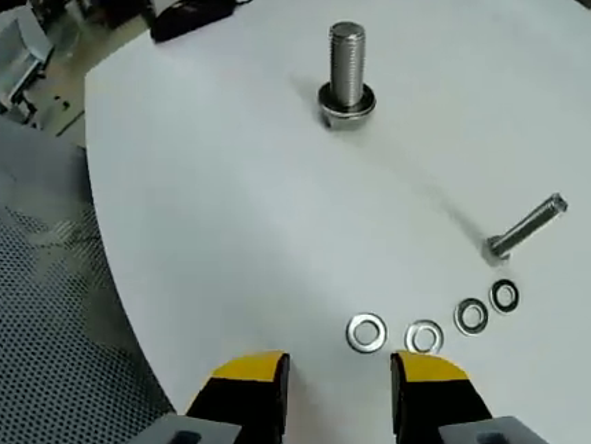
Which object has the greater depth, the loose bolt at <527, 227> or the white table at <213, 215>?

The white table.

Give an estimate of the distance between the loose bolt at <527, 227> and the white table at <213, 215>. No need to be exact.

164 mm.

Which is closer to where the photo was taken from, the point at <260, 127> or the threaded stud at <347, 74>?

The threaded stud at <347, 74>.

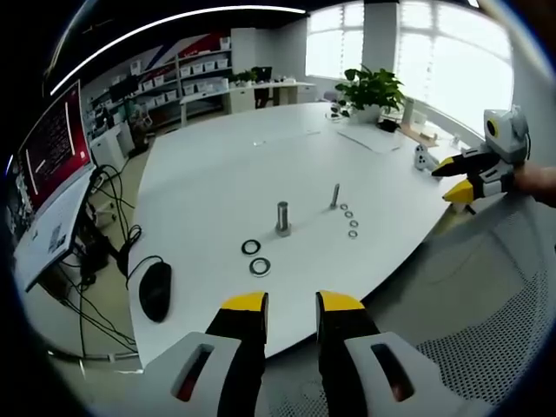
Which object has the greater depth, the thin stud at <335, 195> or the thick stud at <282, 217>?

The thin stud.

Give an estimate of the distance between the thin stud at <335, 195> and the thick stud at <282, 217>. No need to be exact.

131 mm.

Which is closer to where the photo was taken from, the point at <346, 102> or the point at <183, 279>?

The point at <183, 279>.

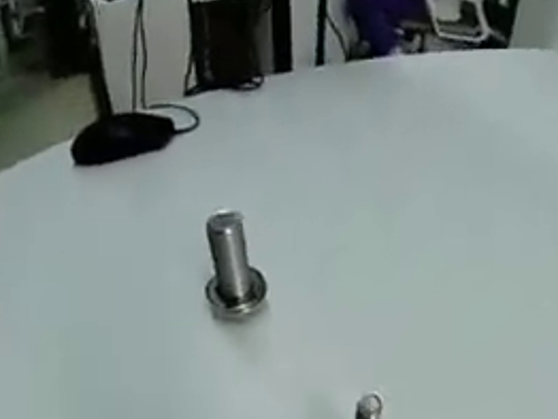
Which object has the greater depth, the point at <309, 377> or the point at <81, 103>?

The point at <81, 103>.

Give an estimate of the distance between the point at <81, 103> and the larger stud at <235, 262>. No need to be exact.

3032 mm.

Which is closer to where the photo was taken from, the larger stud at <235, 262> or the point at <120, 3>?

The larger stud at <235, 262>.

